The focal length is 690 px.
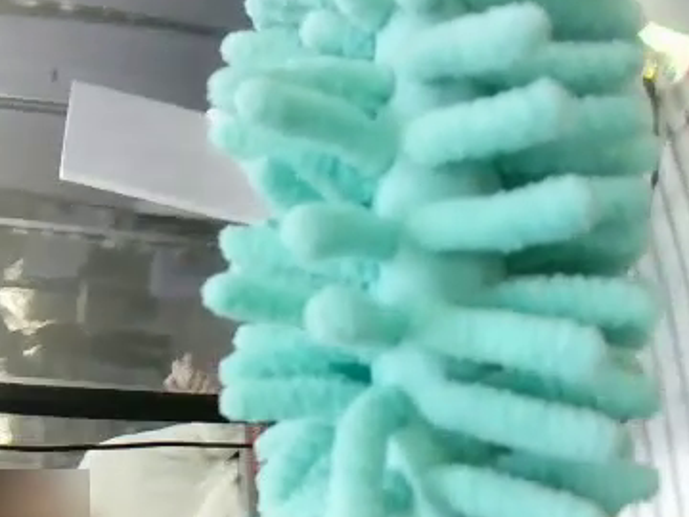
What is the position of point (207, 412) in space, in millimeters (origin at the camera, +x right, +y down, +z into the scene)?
(-83, 91, 400)

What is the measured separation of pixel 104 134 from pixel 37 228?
6.731ft

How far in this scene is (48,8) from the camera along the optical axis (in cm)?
284.0

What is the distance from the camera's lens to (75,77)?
2840 millimetres

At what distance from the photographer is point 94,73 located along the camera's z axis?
2.89 m

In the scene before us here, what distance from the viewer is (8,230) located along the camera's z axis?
2518mm

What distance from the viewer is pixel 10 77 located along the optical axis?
269.9 cm

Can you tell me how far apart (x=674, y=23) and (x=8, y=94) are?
9.082 ft

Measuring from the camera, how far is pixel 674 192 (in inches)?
25.63

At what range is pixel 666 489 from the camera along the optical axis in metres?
0.61

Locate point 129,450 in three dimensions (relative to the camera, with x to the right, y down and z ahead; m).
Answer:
(-0.457, 0.396, 1.356)

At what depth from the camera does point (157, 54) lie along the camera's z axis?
3044 mm

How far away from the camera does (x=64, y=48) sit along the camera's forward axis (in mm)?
2847

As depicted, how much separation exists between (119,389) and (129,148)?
42.1 cm

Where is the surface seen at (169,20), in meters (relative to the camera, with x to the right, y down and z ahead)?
(-0.846, -1.147, 3.104)
